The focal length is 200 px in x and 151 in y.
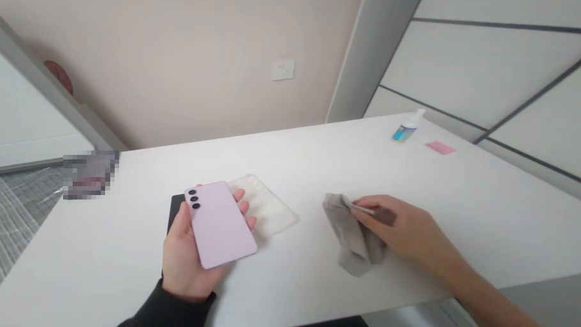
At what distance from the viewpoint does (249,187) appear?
39.4 cm

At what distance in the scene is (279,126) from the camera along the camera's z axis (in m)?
1.068

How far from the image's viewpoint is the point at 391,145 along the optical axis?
20.83 inches

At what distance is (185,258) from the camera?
224mm

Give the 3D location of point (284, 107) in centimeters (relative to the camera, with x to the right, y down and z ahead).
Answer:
(-3.3, -37.5, 100.9)

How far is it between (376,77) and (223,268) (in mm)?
862

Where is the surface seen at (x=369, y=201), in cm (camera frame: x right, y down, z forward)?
(11.3, 7.3, 35.5)

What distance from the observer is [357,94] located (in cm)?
87.0

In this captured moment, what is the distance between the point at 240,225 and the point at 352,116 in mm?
847

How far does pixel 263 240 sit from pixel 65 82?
2.872 ft

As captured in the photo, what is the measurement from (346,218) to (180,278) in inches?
9.97

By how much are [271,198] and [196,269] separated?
18.7 centimetres

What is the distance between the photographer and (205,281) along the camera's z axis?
22.9cm

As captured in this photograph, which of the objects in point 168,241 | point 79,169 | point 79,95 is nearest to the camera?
point 168,241

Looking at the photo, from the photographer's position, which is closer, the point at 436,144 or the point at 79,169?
the point at 79,169

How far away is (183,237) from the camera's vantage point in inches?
9.25

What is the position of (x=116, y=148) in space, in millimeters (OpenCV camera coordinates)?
(-704, -76, 681)

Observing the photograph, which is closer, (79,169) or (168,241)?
(168,241)

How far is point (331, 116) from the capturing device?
1037 millimetres

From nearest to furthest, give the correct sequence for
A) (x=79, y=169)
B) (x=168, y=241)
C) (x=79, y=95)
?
(x=168, y=241)
(x=79, y=169)
(x=79, y=95)

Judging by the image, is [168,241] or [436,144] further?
[436,144]

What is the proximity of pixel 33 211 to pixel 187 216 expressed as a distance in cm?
66.5

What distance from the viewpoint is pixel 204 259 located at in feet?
0.766
